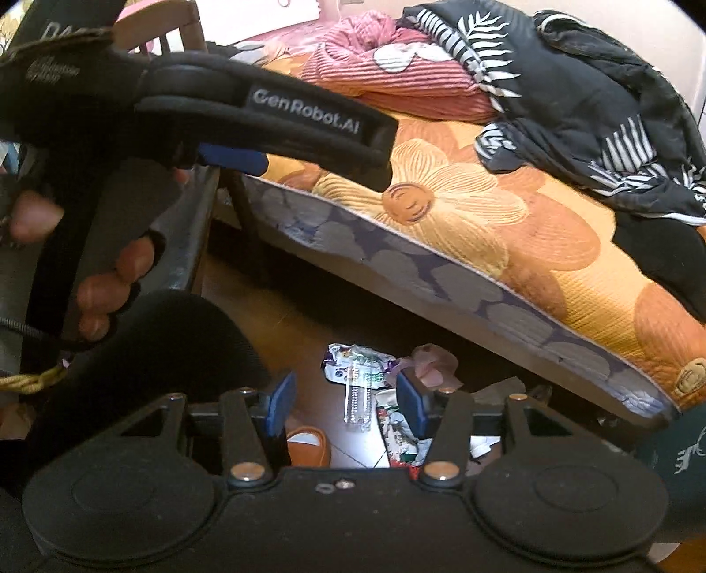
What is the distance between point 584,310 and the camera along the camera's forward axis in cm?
35.3

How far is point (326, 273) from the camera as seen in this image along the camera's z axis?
0.893m

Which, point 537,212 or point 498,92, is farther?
point 498,92

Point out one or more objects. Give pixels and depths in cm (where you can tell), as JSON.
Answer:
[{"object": "orange slipper", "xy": [309, 445], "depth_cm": 59.2}, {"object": "bin", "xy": [675, 454]}]

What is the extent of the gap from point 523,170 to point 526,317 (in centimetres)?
26.5

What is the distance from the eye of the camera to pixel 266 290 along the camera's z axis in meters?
0.882

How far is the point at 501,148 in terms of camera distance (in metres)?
0.495

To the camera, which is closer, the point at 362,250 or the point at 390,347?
the point at 362,250

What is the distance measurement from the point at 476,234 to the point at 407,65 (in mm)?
413

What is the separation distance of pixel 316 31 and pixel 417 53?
1.248m

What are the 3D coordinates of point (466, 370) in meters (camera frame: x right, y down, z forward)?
(0.266, 0.158, 0.692)

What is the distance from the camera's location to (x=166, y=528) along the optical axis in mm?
36

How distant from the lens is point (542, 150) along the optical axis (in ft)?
1.559

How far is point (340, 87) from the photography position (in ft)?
2.183

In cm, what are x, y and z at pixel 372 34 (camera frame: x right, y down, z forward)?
(5.7, -63.7, 59.2)

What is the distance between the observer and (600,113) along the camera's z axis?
38.6 cm

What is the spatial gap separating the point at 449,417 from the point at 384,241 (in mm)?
435

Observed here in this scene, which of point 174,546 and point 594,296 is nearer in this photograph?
point 174,546
